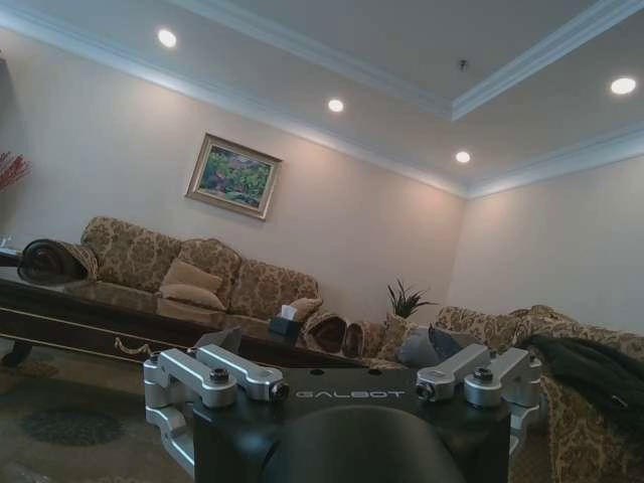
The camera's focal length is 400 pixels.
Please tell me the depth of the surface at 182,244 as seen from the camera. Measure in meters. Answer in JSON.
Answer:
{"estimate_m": 3.506}
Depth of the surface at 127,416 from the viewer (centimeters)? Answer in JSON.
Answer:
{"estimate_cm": 181.2}
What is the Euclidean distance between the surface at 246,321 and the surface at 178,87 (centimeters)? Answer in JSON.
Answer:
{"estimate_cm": 263.7}
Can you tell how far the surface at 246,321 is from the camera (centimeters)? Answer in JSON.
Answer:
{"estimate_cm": 230.8}
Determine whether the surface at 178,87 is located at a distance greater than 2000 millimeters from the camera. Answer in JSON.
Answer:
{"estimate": true}
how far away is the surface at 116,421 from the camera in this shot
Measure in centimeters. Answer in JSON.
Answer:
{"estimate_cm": 172.2}
